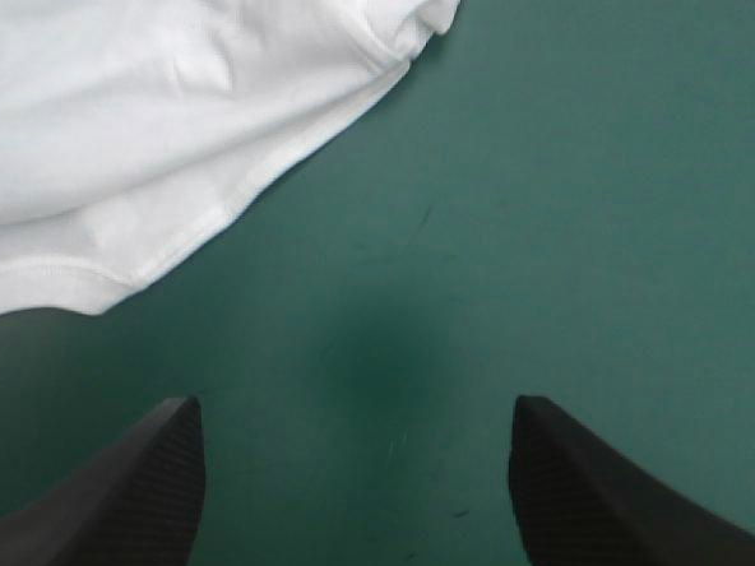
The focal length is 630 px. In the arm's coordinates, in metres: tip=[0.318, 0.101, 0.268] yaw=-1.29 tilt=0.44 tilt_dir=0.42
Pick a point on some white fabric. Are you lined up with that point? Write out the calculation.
White fabric: at (112, 130)
Going straight down, the gripper lands at: (369, 368)
Offset right in the picture ≈ -0.125 m
Offset up in the picture ≈ 0.112 m
Picture right, in the arm's axes = (cos(yaw), sin(yaw)) = (cos(-1.29), sin(-1.29)) = (0.277, -0.961)
Picture up, in the arm's axes = (-sin(yaw), cos(yaw)) = (0.961, 0.277)
Move = offset right * picture right + offset up * picture up = -0.125 * (0.277, -0.961) + 0.112 * (0.961, 0.277) = (0.073, 0.151) m
Goal = tip + move = (0.318, 0.101) + (0.073, 0.151) = (0.391, 0.252) m
Distance to move = sqrt(0.073^2 + 0.151^2) = 0.168 m
Lined up (within 0.02 m)? 0.168 >= 0.02, so no
